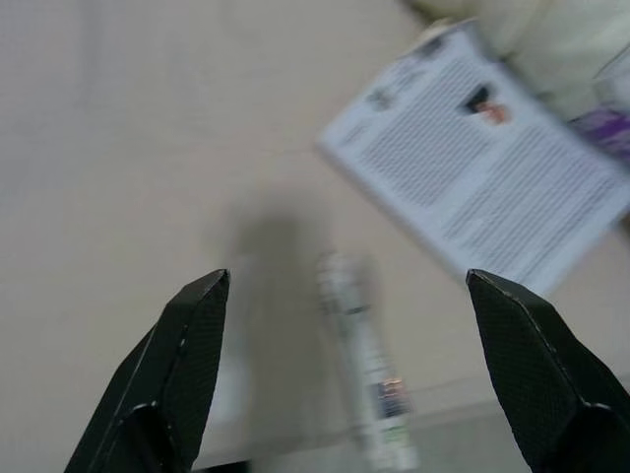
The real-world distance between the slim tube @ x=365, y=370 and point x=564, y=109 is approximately 221 mm.
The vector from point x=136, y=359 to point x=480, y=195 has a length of 276 mm.
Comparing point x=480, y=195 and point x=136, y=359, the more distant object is point x=480, y=195.
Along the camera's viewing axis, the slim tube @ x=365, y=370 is 281 mm out.
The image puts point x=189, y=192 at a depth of 299 mm.
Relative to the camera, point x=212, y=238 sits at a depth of 294 mm.
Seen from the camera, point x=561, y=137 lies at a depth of 289 mm.
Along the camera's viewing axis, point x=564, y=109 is 261 mm out.
